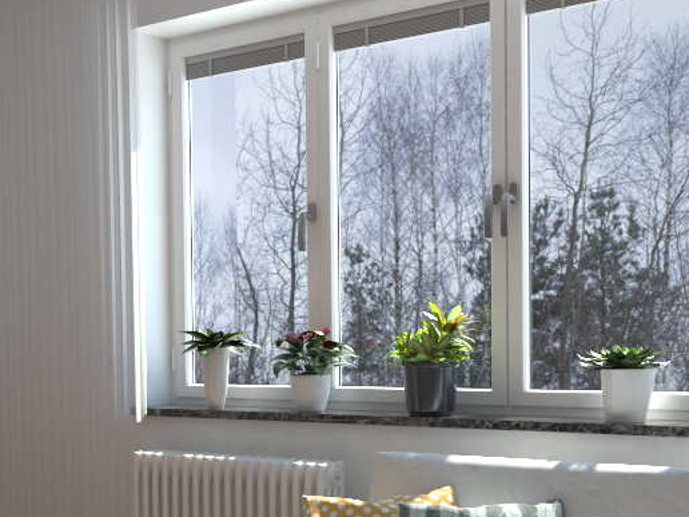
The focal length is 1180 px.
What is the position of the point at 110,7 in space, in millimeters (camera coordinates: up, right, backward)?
(989, -928, -4723)

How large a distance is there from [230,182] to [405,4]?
993 millimetres

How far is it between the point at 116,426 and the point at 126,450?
106 millimetres

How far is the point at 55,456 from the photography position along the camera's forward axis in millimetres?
4811

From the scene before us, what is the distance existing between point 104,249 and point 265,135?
30.7 inches

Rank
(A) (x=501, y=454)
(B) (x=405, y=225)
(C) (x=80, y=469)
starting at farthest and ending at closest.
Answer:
(C) (x=80, y=469)
(B) (x=405, y=225)
(A) (x=501, y=454)

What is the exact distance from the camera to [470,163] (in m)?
4.22

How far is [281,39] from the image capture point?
15.3 ft

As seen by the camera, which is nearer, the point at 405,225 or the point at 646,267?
the point at 646,267

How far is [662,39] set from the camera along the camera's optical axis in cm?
389

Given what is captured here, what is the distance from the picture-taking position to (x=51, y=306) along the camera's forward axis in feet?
15.9

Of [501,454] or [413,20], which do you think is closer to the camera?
[501,454]

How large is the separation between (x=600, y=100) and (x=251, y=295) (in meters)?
1.53

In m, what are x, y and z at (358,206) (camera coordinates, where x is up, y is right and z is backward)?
(0.19, 0.05, -4.46)

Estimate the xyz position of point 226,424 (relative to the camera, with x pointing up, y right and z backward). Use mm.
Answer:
(-625, -445, -4430)

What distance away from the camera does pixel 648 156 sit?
390cm

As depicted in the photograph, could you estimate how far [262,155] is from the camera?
472cm

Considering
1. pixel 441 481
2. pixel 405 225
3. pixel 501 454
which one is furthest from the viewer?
pixel 405 225

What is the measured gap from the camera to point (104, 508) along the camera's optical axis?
466cm

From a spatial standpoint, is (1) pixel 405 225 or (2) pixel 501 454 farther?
(1) pixel 405 225

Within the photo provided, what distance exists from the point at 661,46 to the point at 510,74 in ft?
1.59

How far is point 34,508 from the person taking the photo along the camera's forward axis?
4.86 metres

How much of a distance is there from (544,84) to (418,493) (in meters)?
1.45
